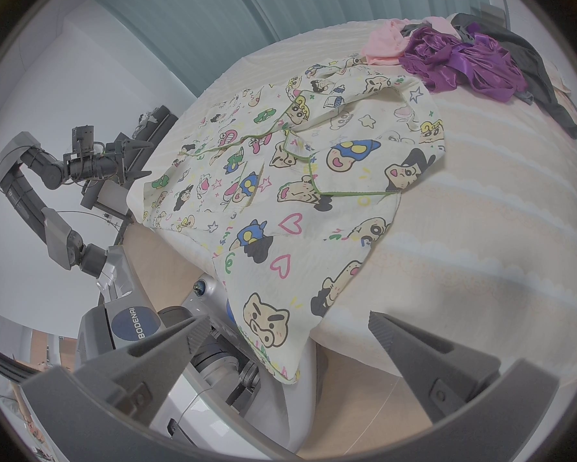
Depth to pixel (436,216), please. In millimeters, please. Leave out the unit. 120
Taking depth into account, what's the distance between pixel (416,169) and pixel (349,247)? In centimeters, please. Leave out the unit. 9.8
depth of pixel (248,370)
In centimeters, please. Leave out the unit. 32.6
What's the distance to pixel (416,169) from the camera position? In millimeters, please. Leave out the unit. 126
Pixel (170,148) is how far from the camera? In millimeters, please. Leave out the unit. 559
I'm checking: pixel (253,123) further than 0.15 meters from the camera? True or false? True
